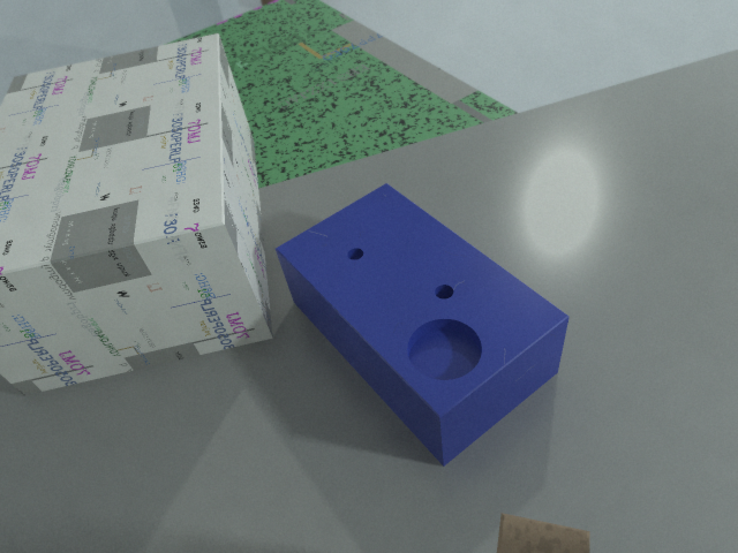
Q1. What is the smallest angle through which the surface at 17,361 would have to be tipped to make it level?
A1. 90 degrees

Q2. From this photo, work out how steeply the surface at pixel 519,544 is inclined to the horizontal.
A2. 0 degrees

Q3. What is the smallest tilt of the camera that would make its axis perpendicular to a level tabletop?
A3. 43 degrees

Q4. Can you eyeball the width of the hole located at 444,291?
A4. 0.007 m

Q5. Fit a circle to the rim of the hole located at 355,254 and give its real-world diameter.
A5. 0.007 m

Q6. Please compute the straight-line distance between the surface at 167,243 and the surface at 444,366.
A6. 0.114 m

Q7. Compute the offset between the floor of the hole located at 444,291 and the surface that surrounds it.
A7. 0.008 m

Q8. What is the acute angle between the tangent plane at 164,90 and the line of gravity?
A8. 90 degrees

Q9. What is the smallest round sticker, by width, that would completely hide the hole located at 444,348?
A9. 0.027 m

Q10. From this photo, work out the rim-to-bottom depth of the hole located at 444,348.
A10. 0.007 m

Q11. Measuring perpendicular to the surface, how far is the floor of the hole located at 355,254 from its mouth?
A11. 0.005 m

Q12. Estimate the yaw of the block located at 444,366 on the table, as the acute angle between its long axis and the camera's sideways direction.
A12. 53 degrees

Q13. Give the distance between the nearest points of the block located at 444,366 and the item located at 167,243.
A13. 0.012 m

